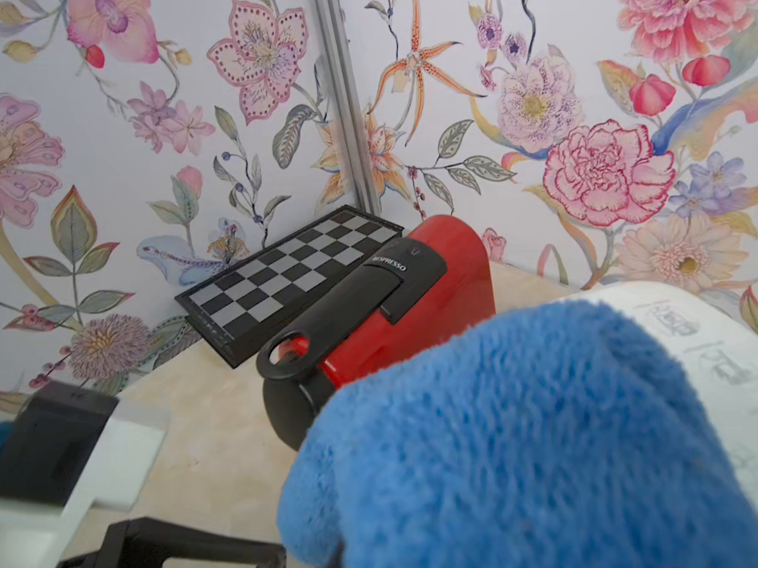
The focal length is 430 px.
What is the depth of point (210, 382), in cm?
53.5
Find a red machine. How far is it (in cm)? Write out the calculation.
Pixel: (415, 295)
Edges: (264, 398), (484, 248)
Size in the image = sqrt((484 - 264)^2 + (398 - 248)^2) = 266 px
Actual size: about 20.6 cm
Depth = focal length * actual size / size in the image = 430 * 20.6 / 266 = 33.3 cm
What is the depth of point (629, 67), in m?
0.461
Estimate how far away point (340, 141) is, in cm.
78.0
